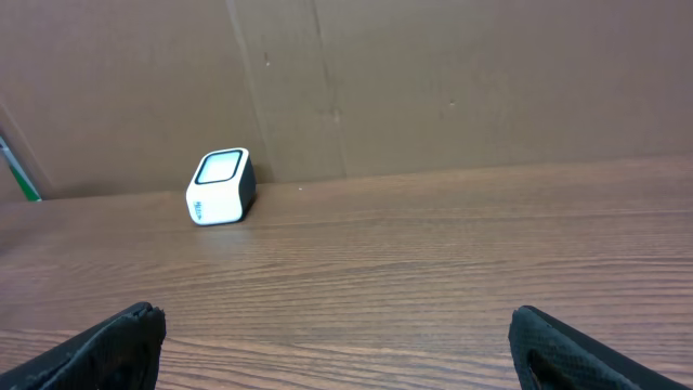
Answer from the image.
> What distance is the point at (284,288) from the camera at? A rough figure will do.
~40 cm
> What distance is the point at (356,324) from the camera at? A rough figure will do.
~33 cm
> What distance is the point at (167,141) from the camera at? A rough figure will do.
~72 cm
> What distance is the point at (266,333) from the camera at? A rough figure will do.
~34 cm
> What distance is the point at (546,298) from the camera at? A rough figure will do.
~32 cm
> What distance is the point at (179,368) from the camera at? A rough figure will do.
~32 cm
